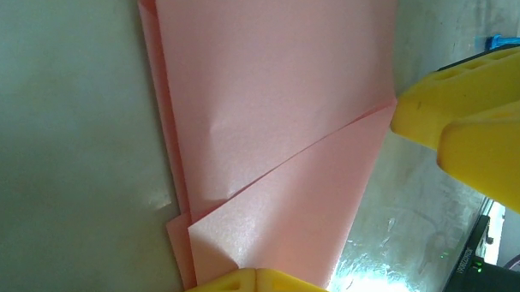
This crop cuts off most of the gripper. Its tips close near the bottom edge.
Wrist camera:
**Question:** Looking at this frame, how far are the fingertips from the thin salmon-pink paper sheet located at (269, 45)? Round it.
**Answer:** It measures 6 cm.

